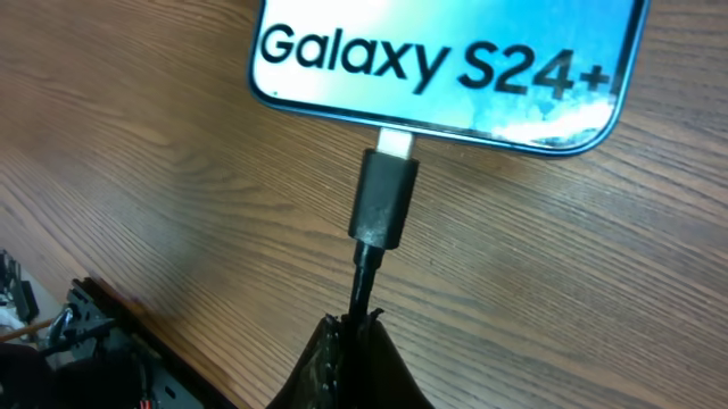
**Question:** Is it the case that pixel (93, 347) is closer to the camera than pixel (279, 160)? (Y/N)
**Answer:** N.

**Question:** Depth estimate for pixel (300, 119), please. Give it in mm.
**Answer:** 346

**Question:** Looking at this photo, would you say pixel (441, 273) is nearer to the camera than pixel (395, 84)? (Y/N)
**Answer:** N.

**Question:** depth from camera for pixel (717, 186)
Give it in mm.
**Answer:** 219

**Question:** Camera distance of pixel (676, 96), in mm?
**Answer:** 230

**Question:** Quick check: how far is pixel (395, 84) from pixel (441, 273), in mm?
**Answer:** 230

